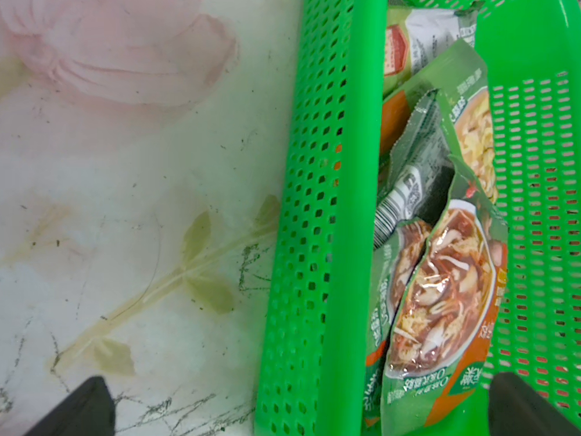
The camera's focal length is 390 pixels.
[INFO] point (176, 150) camera distance: 19.3cm
[INFO] foreground pick, point (258, 385) vs point (43, 85): Point (43, 85)
[INFO] depth margin point (421, 362) over point (155, 3): 4.3cm
[INFO] estimated depth of point (548, 140): 30.6cm
[INFO] estimated 3D distance, point (176, 150) to point (421, 362): 17.6cm
[INFO] point (580, 232) distance from lens: 28.4cm
[INFO] d(point (155, 3), point (548, 140)): 30.4cm
